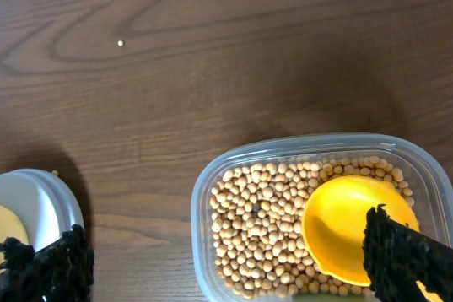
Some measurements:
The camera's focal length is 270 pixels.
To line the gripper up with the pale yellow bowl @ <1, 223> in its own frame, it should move 197 mm to the left and 90 mm down.
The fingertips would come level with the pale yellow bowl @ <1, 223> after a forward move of 122 mm.
